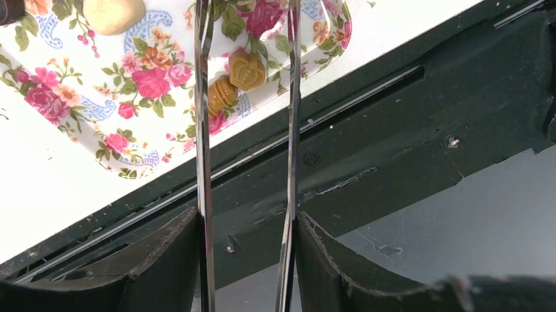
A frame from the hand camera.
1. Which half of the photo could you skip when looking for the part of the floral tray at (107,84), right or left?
Right.
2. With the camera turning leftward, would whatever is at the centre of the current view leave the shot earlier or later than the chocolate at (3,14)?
Earlier.
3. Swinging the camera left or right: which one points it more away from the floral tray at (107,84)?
Right.
